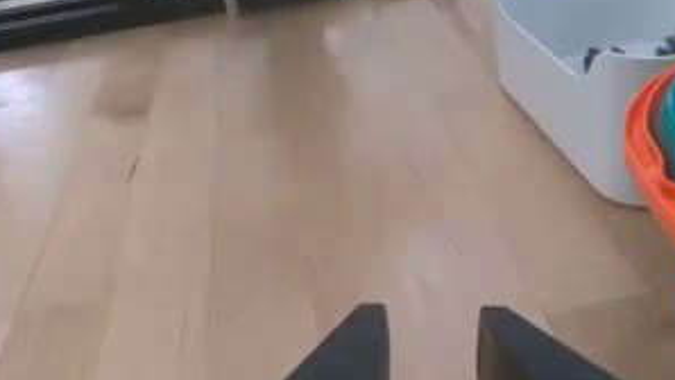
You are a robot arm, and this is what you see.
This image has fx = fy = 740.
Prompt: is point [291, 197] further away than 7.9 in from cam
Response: yes

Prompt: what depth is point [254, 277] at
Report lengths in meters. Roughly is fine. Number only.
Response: 0.35

